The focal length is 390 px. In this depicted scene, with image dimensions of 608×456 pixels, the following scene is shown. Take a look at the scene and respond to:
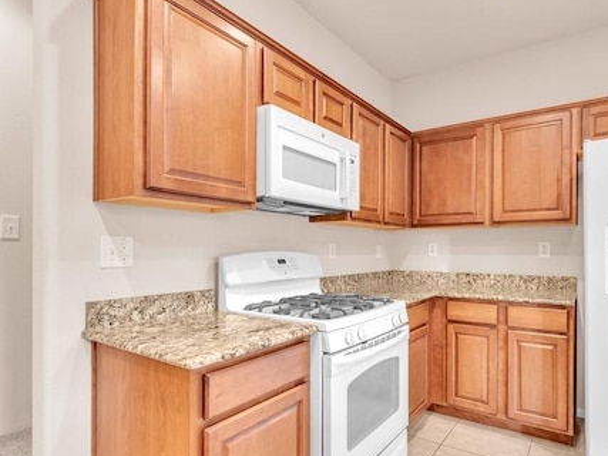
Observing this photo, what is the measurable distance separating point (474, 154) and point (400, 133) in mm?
576

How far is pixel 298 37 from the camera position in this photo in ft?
8.79

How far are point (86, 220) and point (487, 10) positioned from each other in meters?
2.68

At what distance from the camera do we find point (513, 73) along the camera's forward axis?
10.1ft

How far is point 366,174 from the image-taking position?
2.64 meters

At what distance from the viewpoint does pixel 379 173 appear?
277 centimetres

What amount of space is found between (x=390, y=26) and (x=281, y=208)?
1663mm

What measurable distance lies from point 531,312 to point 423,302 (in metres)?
0.68

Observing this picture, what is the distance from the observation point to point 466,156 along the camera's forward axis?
293 cm

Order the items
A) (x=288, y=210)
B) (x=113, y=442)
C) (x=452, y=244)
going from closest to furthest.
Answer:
(x=113, y=442) < (x=288, y=210) < (x=452, y=244)

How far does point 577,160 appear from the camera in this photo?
2513mm

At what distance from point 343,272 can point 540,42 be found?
2.29 meters

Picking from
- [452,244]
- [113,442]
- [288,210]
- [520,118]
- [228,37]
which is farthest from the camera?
[452,244]

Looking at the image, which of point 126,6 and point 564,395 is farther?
point 564,395

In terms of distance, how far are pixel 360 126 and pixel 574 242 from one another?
1.76 m

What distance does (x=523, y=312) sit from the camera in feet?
7.98

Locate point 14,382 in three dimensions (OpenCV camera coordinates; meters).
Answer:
(-1.59, 0.86, 2.25)

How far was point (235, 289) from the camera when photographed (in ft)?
6.48

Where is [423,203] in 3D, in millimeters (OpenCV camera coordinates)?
(961, -194, 3114)

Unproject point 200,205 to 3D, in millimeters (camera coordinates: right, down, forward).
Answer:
(-435, -89, 1715)

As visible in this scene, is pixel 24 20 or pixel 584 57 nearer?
pixel 24 20

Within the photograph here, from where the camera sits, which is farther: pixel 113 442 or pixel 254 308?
pixel 254 308

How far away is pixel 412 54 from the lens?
10.6 ft
